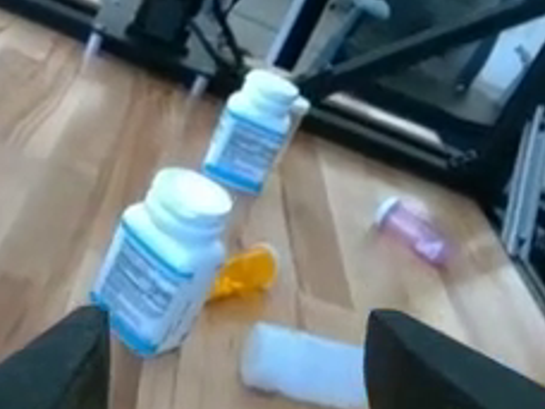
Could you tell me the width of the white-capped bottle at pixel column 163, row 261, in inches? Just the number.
2.1
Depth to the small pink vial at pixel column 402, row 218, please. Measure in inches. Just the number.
25.1
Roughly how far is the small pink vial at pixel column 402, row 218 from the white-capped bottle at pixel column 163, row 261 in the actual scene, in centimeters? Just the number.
33.8
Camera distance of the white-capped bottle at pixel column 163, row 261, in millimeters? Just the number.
361
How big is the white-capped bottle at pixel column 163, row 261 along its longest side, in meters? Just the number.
0.090
